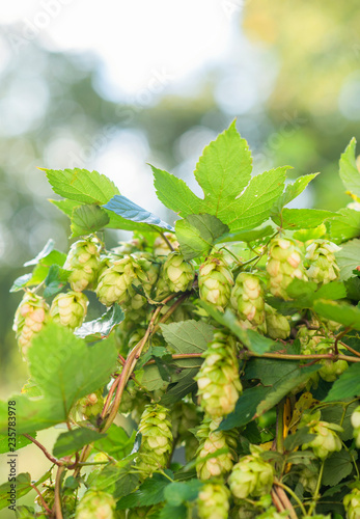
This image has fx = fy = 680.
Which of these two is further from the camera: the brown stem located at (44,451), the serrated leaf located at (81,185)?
serrated leaf
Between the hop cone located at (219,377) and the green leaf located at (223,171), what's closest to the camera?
hop cone
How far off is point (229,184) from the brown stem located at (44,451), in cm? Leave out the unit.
19.5
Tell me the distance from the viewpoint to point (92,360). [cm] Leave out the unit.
36.5
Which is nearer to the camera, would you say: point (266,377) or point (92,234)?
point (266,377)
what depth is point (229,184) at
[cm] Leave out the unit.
42.5
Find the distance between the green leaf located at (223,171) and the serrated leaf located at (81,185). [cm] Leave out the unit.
10.6
